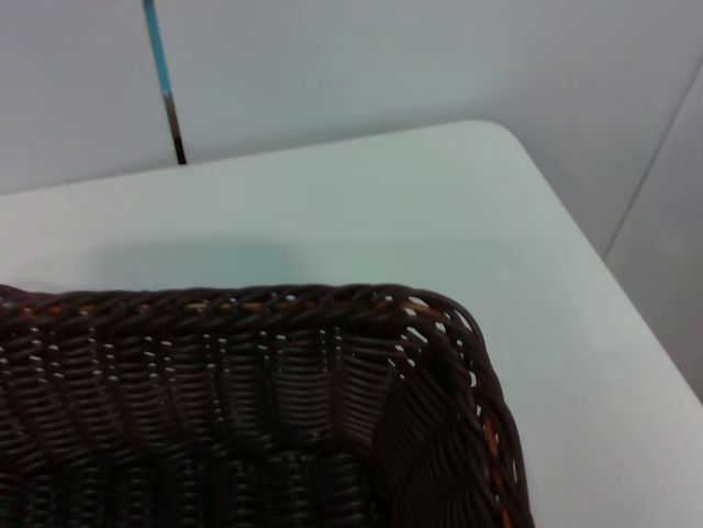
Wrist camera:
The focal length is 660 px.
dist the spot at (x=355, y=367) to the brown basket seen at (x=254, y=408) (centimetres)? ~6.7 cm
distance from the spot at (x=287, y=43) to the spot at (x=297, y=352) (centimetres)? ~27.1 cm
